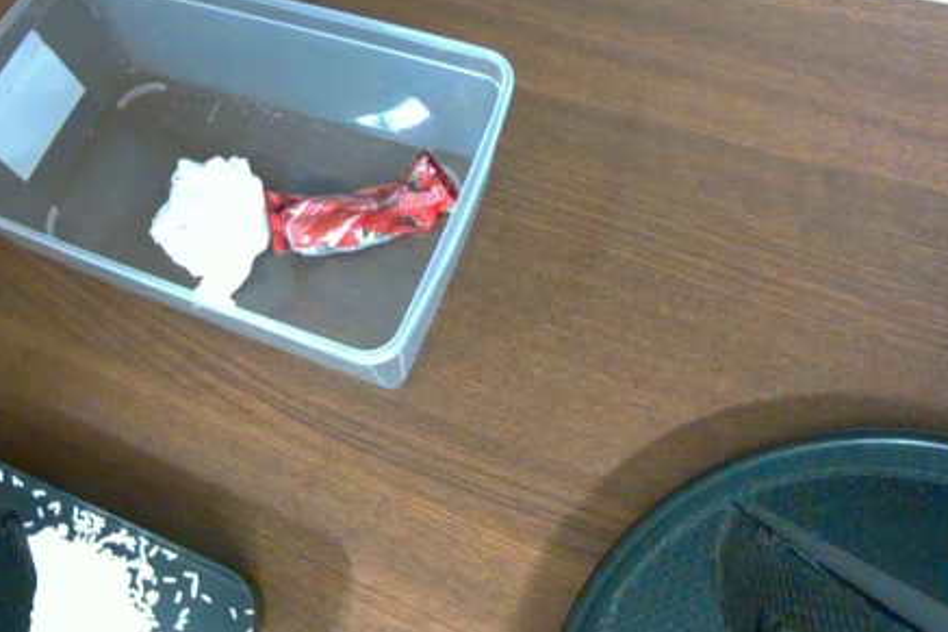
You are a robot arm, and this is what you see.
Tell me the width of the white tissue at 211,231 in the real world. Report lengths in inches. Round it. That'd be about 3 in.
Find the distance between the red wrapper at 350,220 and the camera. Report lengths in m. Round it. About 0.43 m from the camera.
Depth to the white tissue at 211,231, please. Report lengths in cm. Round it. Roughly 44 cm.
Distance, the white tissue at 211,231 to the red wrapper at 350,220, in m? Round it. Close to 0.09 m.
